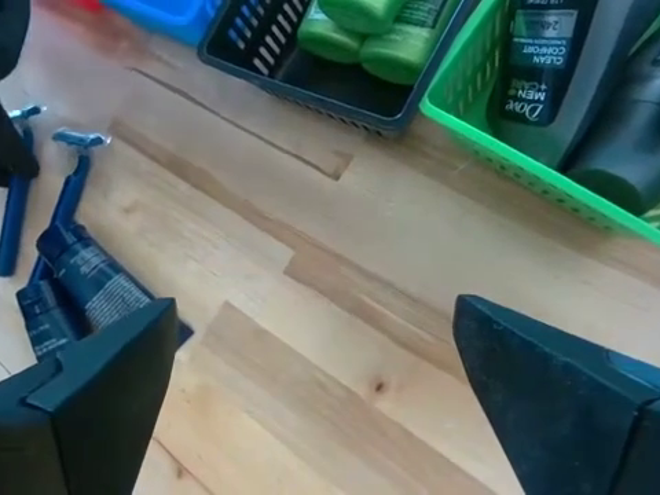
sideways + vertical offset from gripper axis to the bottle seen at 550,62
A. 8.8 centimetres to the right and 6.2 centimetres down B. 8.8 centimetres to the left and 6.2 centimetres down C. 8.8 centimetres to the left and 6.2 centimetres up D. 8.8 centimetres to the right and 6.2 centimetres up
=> D
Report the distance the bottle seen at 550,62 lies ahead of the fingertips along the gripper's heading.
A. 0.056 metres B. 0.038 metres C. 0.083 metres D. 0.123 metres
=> C
